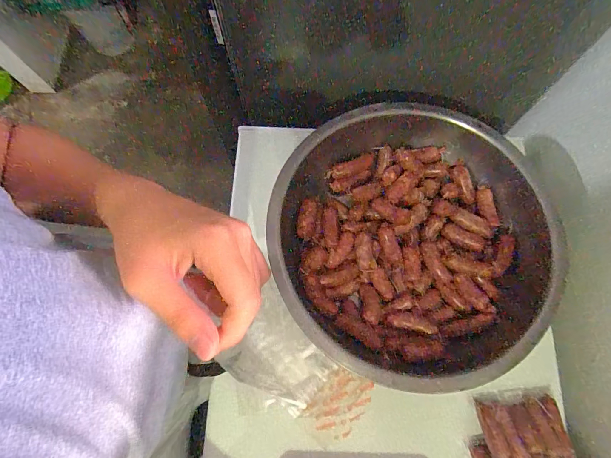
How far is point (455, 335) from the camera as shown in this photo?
0.53m

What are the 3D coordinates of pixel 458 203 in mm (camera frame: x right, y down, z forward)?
(278, -46, 614)

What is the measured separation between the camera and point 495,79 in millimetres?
555

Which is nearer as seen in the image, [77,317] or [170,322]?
[170,322]

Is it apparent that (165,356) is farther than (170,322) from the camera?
Yes

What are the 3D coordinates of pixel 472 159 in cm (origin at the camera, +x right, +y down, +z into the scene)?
(30.8, -12.8, 61.9)

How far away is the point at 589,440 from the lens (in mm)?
511

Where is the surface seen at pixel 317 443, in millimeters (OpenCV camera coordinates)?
(20, 355, 557)

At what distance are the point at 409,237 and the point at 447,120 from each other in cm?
22.0

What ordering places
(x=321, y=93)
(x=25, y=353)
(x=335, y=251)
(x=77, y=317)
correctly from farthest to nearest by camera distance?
(x=335, y=251)
(x=321, y=93)
(x=77, y=317)
(x=25, y=353)

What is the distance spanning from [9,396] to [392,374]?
415 mm

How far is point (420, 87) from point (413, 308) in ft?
1.22

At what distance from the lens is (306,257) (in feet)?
1.92

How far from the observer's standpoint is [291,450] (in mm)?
560

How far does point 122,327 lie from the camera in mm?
288

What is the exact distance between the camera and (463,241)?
59.8cm

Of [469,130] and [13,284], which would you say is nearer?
[13,284]

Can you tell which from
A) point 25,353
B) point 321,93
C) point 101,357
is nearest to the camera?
point 25,353

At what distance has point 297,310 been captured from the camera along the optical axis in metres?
0.49

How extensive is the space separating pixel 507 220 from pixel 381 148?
25.6 centimetres

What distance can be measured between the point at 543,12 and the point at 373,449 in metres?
0.71

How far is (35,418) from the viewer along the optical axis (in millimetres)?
206

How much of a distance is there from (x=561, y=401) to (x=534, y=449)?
0.11 metres
